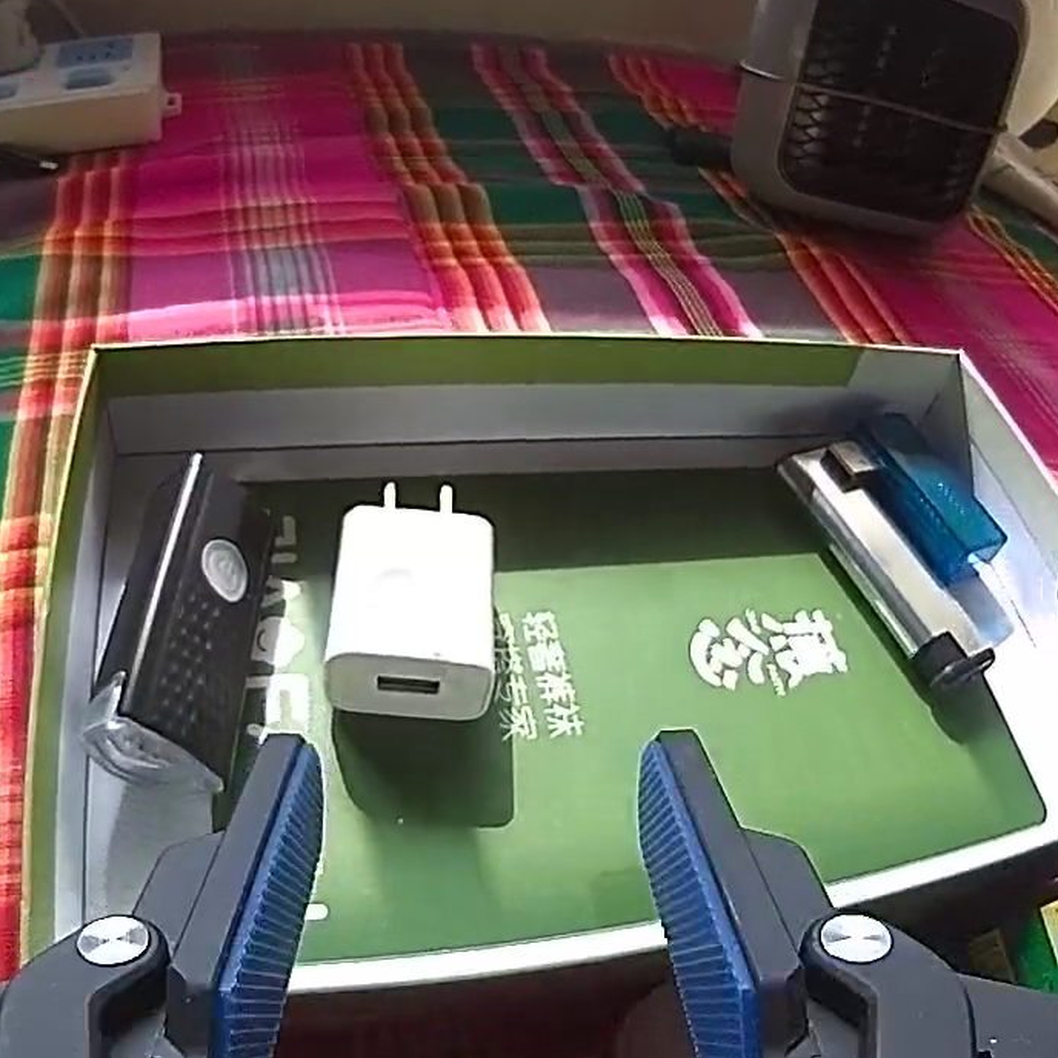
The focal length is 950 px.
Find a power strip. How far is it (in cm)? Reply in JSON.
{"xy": [96, 88], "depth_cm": 33.4}
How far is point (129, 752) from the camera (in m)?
0.159
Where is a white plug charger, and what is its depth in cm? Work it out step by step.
Location: (412, 582)
Endpoints: (407, 715), (414, 509)
Span in the image = √((414 − 407)² + (715 − 509)²) = 206 px
True span ≈ 4.4 cm
Distance from the camera = focal length × true span ÷ span in the image = 950 × 4.4 ÷ 206 = 20.3 cm
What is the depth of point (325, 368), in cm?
22.2
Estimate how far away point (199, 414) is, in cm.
22.4
